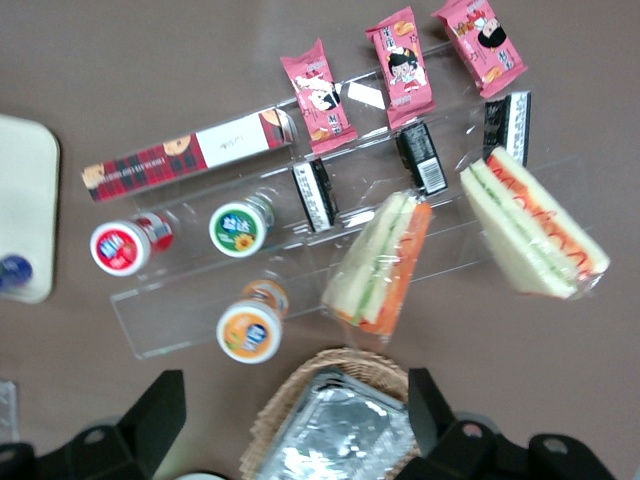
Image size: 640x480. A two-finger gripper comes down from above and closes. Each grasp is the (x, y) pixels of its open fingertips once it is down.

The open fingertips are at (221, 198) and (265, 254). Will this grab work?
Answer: Yes

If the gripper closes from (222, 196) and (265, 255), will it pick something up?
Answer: Yes

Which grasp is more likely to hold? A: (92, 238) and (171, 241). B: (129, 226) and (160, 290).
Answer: A

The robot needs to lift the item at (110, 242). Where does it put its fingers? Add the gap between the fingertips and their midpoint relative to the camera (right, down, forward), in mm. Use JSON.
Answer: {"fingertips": [[116, 211], [148, 275]], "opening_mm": 78, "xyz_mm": [-211, 4, 421]}

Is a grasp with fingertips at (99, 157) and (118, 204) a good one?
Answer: No

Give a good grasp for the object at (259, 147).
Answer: [[183, 132], [201, 182]]

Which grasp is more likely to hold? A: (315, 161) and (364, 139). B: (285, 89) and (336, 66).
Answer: B

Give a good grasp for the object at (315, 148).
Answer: [[282, 85], [342, 83]]

